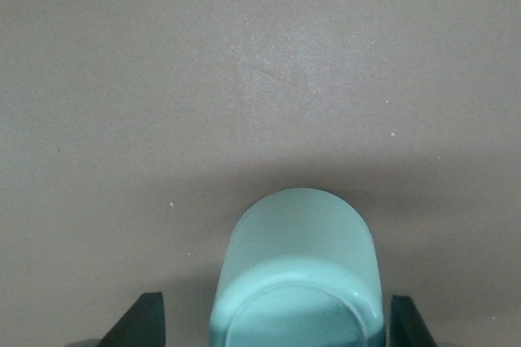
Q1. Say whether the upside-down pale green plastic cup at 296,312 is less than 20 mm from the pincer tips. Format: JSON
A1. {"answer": false}

